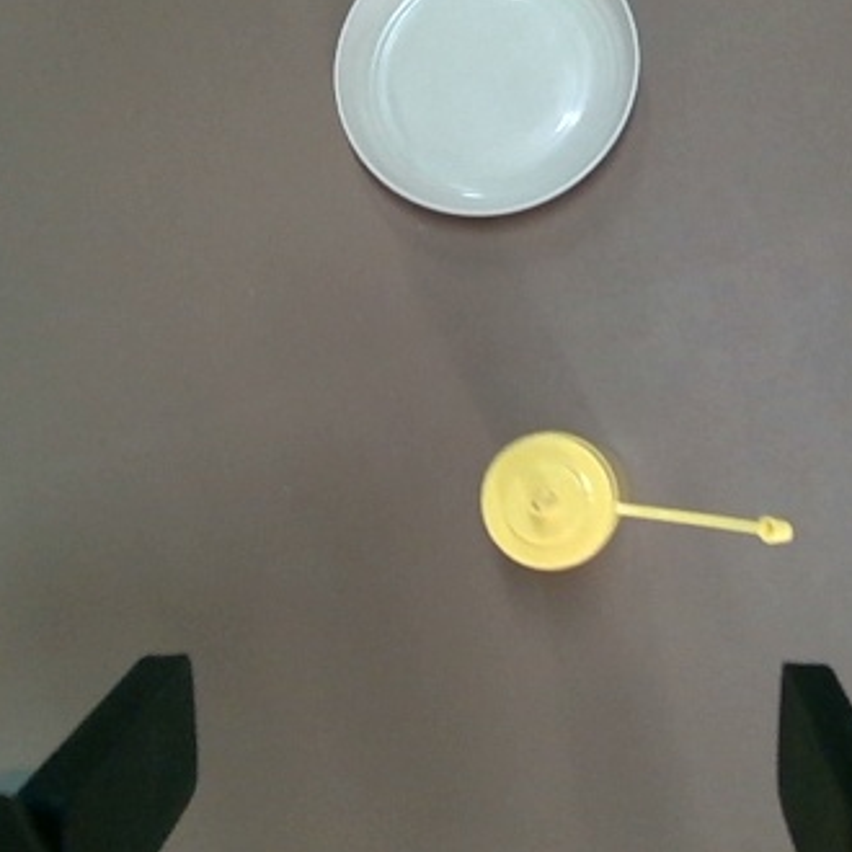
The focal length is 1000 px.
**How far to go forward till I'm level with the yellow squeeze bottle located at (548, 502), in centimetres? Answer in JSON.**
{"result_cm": 28.0}

